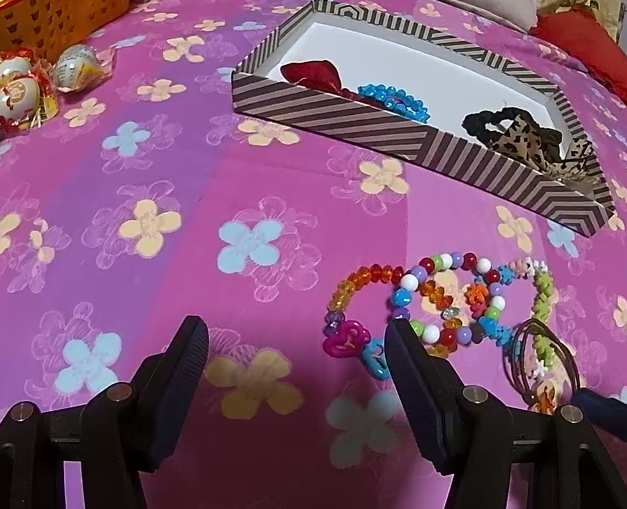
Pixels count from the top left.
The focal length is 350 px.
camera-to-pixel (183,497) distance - 4.7 inches.
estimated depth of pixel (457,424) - 2.8 inches.
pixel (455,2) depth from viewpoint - 27.3 inches.
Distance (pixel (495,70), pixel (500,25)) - 13.8 inches.
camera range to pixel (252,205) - 8.3 inches.
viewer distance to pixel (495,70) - 13.7 inches.
